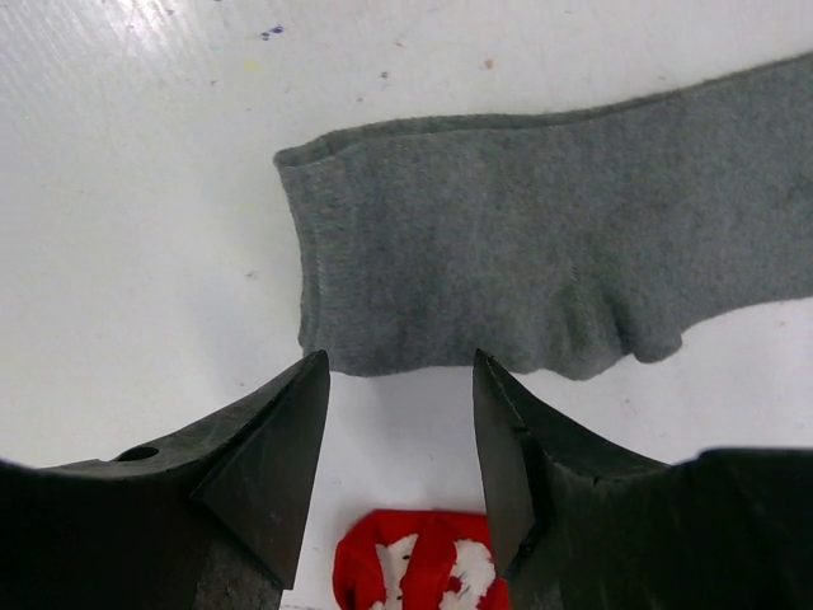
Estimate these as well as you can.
Input: To open up space between the gripper and the grey sock at (x=534, y=280), which way should the gripper move sideways?
Output: Left
Input: If the robot picked up the red sock at (x=418, y=572) and carried it over to the grey sock at (x=534, y=280), would it move up or down in the image?
Output: Up
Input: Hey, if I nudge the gripper 2 cm forward, are the fingertips going to end up short of the grey sock at (x=534, y=280)?
Output: Yes
